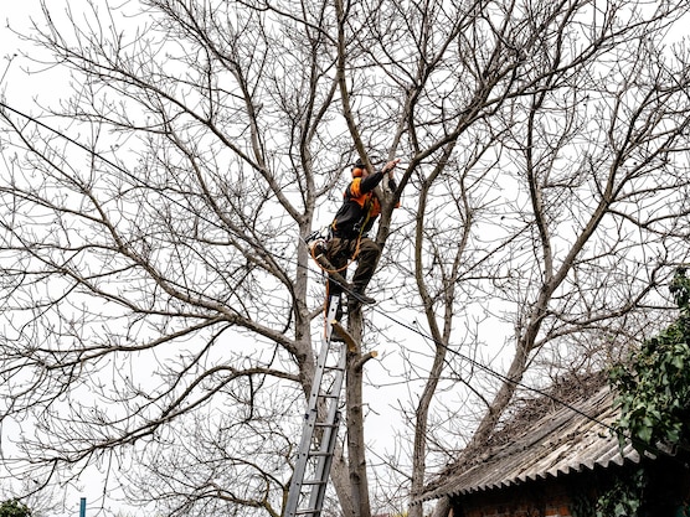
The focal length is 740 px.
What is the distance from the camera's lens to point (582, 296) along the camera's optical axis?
10.9 m

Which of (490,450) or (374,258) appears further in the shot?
(490,450)

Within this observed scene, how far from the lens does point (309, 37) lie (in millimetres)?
9730

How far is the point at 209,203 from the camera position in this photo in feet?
36.6

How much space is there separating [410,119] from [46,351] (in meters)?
6.04

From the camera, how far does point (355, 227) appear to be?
8.66m

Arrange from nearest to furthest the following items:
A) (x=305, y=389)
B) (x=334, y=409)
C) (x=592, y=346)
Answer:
(x=334, y=409) → (x=592, y=346) → (x=305, y=389)

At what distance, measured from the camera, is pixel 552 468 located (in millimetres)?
6488

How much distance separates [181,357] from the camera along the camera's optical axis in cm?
1167

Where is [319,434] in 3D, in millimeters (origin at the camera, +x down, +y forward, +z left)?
(2863, 12081, 413)

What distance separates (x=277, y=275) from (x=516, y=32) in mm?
5388

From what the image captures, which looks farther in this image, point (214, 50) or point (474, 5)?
point (214, 50)

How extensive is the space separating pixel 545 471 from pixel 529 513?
113cm

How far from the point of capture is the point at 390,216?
9.46 metres

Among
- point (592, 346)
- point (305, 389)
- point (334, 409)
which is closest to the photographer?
point (334, 409)

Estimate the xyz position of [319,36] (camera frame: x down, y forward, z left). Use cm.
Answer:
(-300, 1005, 34)

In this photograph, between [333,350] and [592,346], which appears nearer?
[592,346]

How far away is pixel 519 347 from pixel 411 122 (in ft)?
13.0

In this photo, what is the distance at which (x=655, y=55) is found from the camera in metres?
9.57

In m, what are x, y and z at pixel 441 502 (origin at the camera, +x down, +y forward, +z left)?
(3.51, 10.65, -1.38)

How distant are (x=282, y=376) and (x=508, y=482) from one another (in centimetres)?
550

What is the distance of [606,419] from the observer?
6.86m

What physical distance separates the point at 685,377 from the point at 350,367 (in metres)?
5.79
